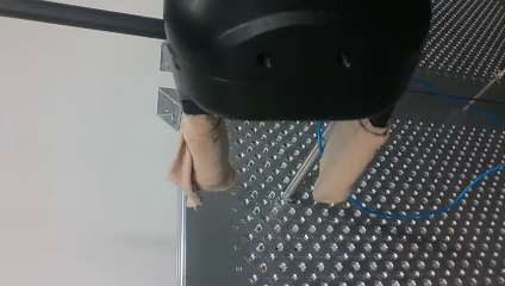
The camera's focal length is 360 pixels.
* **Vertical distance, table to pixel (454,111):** 0.00m
